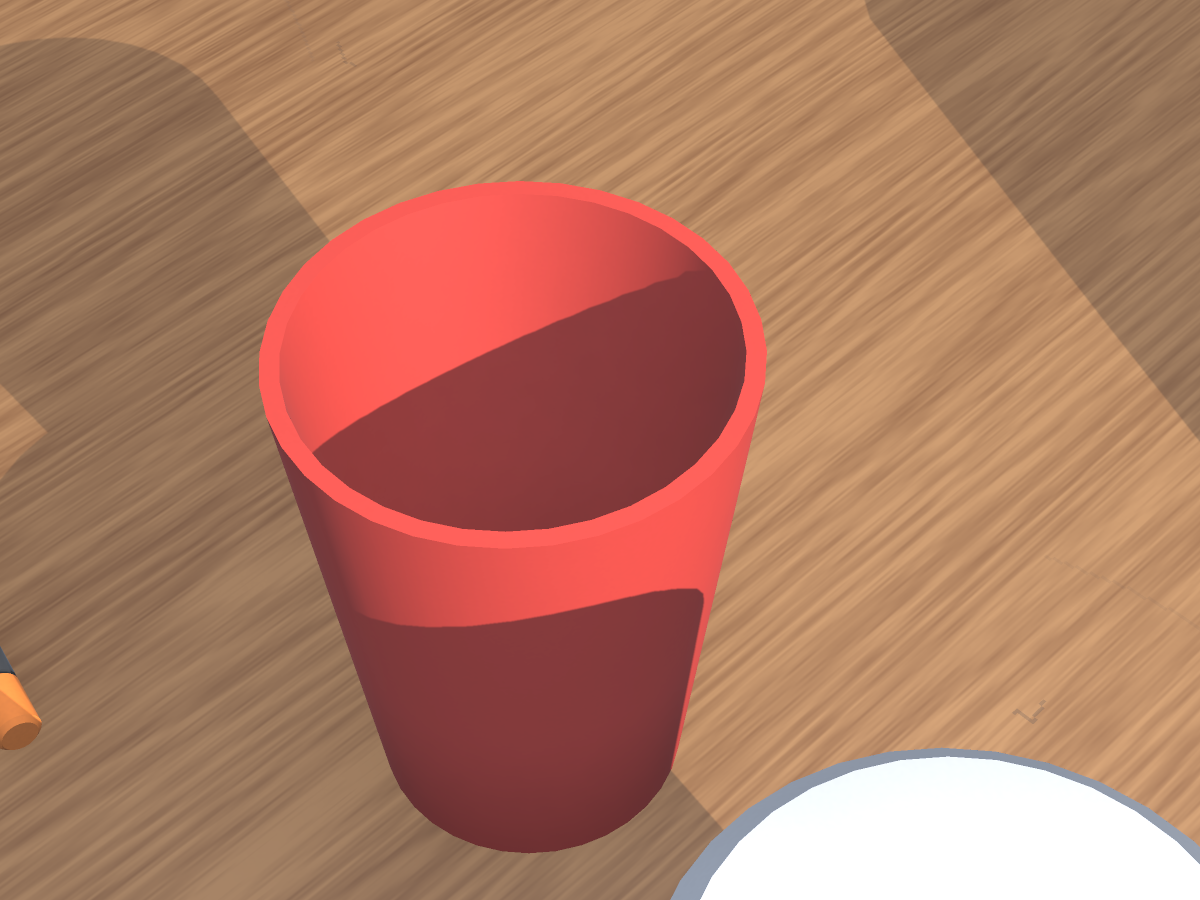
[request] Estimate the extra distance from the camera to pixel column 1116, row 205 compared with pixel column 473, row 797.
[A] 6.8 cm
[B] 21.1 cm
[C] 12.0 cm
[reply] C
[request] Estimate the extra distance from the camera to pixel column 712, row 232 compared with the cup at pixel column 519, row 425.
[A] 10.1 cm
[B] 1.3 cm
[C] 2.6 cm
[D] 5.2 cm
[reply] A
[request] How far from pixel column 663, row 496 is the cup at pixel column 519, row 425?
[A] 22.4 cm
[B] 13.1 cm
[C] 7.7 cm
[D] 4.5 cm
[reply] C
[request] the depth at pixel column 663, row 496?
[A] 32.9 cm
[B] 48.8 cm
[C] 72.4 cm
[reply] A
[request] What's the depth to pixel column 639, row 651?
[A] 8.2 cm
[B] 35.7 cm
[C] 17.1 cm
[D] 74.4 cm
[reply] B
